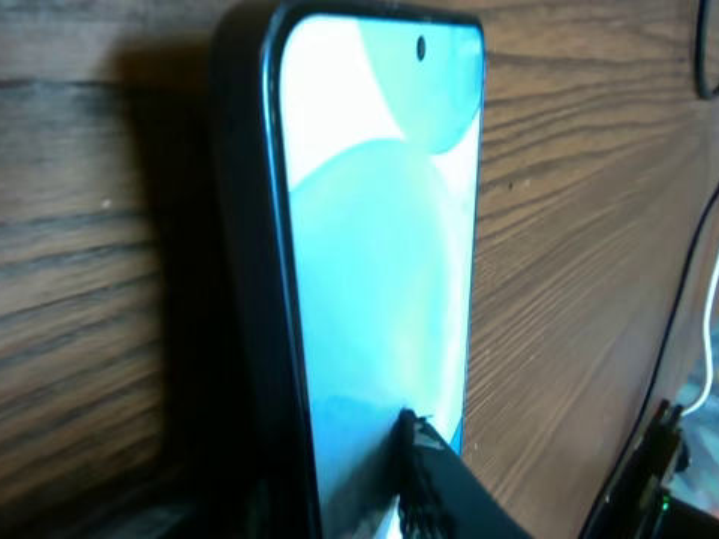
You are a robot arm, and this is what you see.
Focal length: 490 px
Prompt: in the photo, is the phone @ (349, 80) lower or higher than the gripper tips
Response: The phone @ (349, 80) is higher in the photo.

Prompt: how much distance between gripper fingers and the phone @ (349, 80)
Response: From the end effector fingertips to the phone @ (349, 80) it is 6.7 centimetres.

